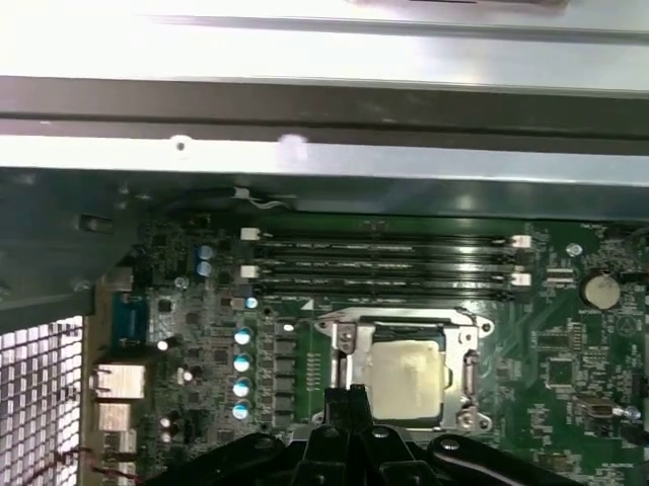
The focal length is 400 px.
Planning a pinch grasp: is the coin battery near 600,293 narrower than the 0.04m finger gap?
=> yep
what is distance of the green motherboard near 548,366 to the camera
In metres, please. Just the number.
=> 0.232
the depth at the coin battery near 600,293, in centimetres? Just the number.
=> 22.8
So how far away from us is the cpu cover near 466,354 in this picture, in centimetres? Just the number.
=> 22.6
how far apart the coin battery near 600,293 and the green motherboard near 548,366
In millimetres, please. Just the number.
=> 52
